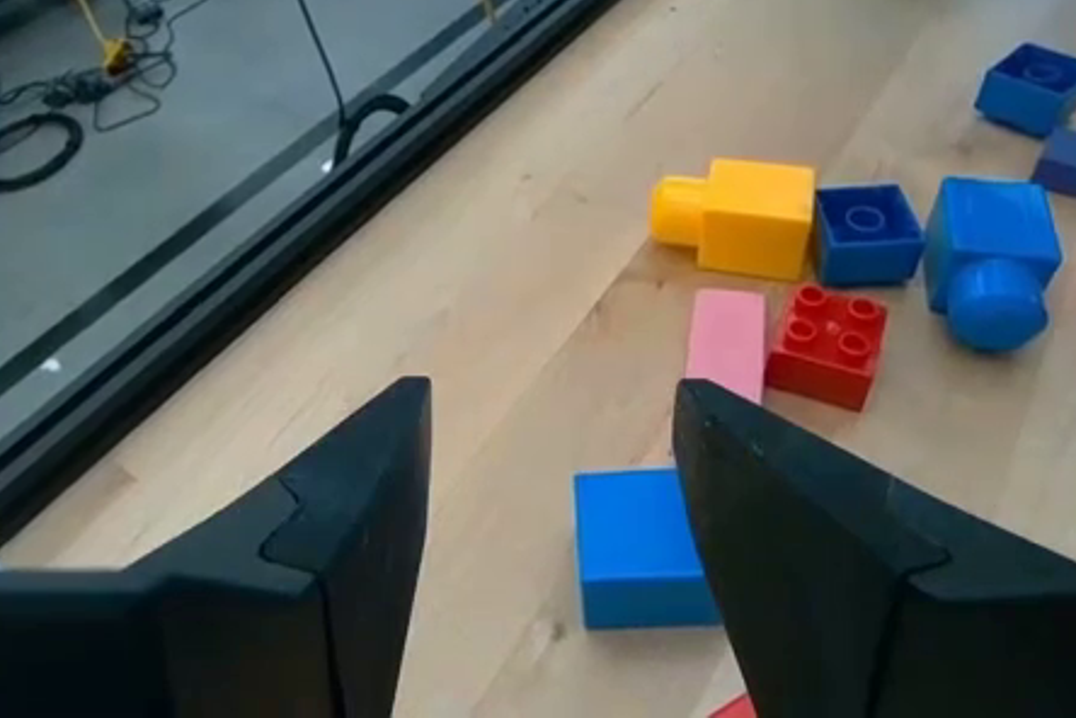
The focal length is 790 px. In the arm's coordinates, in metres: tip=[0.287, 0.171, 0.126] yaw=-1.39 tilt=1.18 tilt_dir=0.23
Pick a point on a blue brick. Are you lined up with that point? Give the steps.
Blue brick: pixel (868, 224)
Going straight down, the gripper lands: below the picture
Gap right in the picture ~ 0.120 m
Gap up in the picture ~ 0.161 m
Picture right, in the arm's axes = (cos(yaw), sin(yaw)) = (cos(-1.39), sin(-1.39)) = (0.180, -0.984)
Picture up, in the arm's axes = (-sin(yaw), cos(yaw)) = (0.984, 0.180)
Move = gap right * picture right + gap up * picture up = 0.120 * (0.180, -0.984) + 0.161 * (0.984, 0.180) = (0.180, -0.089) m
Target = tip + move = (0.287, 0.171) + (0.180, -0.089) = (0.467, 0.082) m
Length of the move = sqrt(0.180**2 + (-0.089)**2) = 0.201 m
Lined up (within 0.02 m)? 0.201 >= 0.02, so no
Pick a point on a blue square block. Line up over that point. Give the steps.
Blue square block: pixel (636, 556)
Going straight down, the gripper lands: below the picture
Gap right in the picture ~ 0.017 m
Gap up in the picture ~ 0.033 m
Picture right, in the arm's axes = (cos(yaw), sin(yaw)) = (cos(-1.39), sin(-1.39)) = (0.180, -0.984)
Picture up, in the arm's axes = (-sin(yaw), cos(yaw)) = (0.984, 0.180)
Move = gap right * picture right + gap up * picture up = 0.017 * (0.180, -0.984) + 0.033 * (0.984, 0.180) = (0.036, -0.011) m
Target = tip + move = (0.287, 0.171) + (0.036, -0.011) = (0.323, 0.160) m
Length of the move = sqrt(0.036**2 + (-0.011)**2) = 0.038 m
Lined up before moving (within 0.02 m)? 0.038 >= 0.02, so no
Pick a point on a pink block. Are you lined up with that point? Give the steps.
Pink block: pixel (728, 309)
Going straight down, the gripper lands: below the picture
Gap right in the picture ~ 0.062 m
Gap up in the picture ~ 0.128 m
Picture right, in the arm's axes = (cos(yaw), sin(yaw)) = (cos(-1.39), sin(-1.39)) = (0.180, -0.984)
Picture up, in the arm's axes = (-sin(yaw), cos(yaw)) = (0.984, 0.180)
Move = gap right * picture right + gap up * picture up = 0.062 * (0.180, -0.984) + 0.128 * (0.984, 0.180) = (0.137, -0.038) m
Target = tip + move = (0.287, 0.171) + (0.137, -0.038) = (0.424, 0.133) m
Length of the move = sqrt(0.137**2 + (-0.038)**2) = 0.142 m
Lined up (within 0.02 m)? 0.142 >= 0.02, so no
